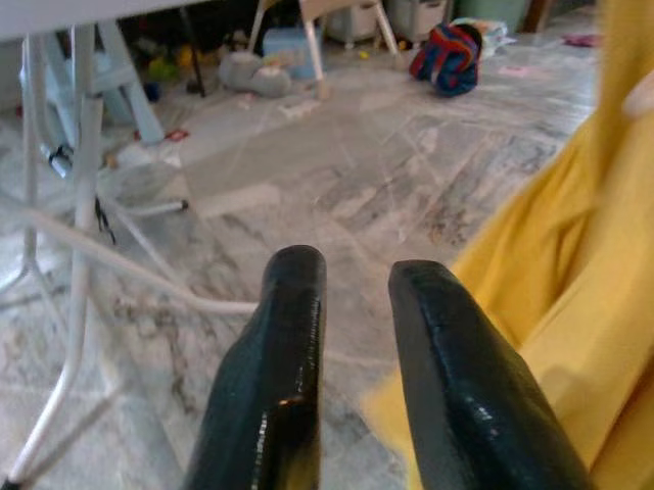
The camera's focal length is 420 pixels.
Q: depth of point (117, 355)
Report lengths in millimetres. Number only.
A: 886
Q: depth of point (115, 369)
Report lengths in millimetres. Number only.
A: 862
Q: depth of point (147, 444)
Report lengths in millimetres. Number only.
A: 754
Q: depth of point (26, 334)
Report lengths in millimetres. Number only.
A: 927
